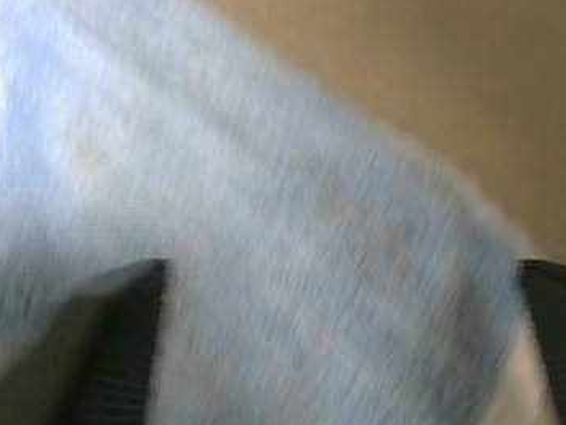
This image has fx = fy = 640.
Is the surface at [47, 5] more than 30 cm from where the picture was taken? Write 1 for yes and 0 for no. 0
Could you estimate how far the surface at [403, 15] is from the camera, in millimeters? Estimated at 153 mm.
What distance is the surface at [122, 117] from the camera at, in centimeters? Around 13.6 cm.
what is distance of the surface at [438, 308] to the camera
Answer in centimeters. Somewhere near 11.6 cm.
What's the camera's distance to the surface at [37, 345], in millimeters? It's 70 mm away.
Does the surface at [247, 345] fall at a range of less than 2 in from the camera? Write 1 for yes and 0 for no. 0
